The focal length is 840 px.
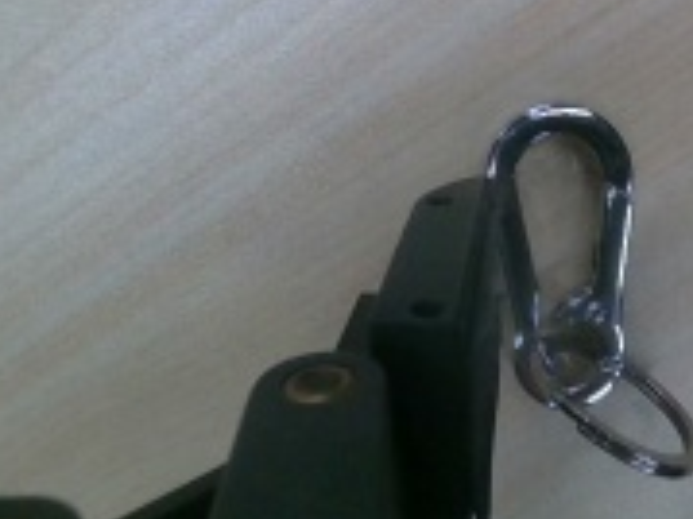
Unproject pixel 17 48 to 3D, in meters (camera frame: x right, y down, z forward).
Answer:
(-0.046, -0.031, 0.131)

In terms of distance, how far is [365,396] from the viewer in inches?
2.84

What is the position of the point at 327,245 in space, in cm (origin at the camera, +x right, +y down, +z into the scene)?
(-0.2, -0.2, 13.5)

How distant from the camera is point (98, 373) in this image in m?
0.14

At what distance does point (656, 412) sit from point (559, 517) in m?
0.03

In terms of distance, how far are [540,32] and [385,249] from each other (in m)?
0.04

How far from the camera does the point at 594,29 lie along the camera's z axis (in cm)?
12.5

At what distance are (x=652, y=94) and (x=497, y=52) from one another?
2.6 centimetres

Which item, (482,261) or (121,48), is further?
(121,48)

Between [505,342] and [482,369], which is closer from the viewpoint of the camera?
[482,369]

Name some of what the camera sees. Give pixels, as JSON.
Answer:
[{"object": "key ring", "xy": [567, 253]}]

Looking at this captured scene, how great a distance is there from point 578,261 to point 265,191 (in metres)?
0.05

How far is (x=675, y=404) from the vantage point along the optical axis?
0.14 meters

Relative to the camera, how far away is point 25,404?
0.14m

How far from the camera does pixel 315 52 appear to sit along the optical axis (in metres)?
0.13

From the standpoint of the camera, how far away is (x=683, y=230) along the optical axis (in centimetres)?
13.1

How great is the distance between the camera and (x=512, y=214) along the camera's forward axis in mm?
131
